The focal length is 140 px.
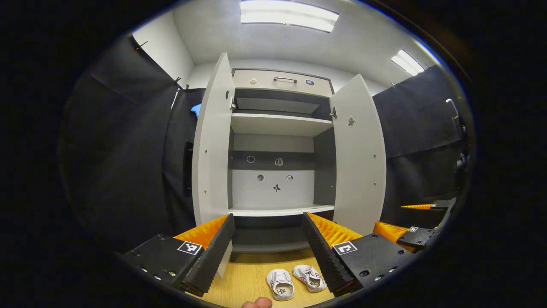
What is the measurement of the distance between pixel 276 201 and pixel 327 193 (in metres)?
0.298

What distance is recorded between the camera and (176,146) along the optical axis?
2.629 feet

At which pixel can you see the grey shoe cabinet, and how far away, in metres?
(277, 128), 0.677 metres

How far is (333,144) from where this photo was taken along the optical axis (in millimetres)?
581

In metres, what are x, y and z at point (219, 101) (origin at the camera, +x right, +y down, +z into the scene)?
(-0.151, -0.174, 0.334)

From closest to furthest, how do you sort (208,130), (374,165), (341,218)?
(208,130)
(374,165)
(341,218)

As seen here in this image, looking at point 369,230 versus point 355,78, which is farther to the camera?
point 355,78

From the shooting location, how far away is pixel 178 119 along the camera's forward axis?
835 mm

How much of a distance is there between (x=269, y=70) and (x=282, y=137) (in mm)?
438

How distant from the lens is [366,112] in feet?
1.150

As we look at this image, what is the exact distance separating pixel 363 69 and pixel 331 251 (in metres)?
2.824

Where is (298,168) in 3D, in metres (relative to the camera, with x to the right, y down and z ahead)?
(0.153, 0.087, 0.786)

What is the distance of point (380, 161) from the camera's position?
0.990ft

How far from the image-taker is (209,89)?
0.845 ft

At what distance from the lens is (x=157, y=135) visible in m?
0.672

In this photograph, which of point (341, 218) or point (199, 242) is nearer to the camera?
point (199, 242)

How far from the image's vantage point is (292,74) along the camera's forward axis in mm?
578

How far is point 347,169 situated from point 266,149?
45.9 centimetres
